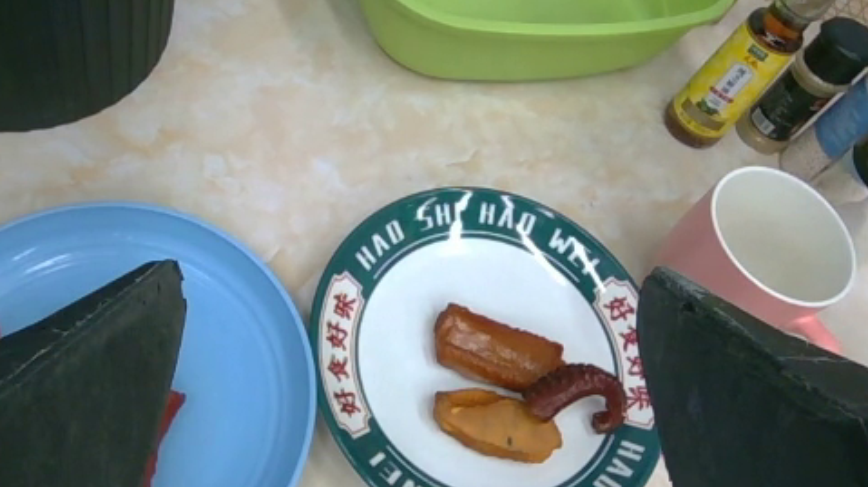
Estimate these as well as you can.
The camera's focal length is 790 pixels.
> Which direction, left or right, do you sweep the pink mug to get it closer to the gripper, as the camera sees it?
left
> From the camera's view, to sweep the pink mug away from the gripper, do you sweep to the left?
no
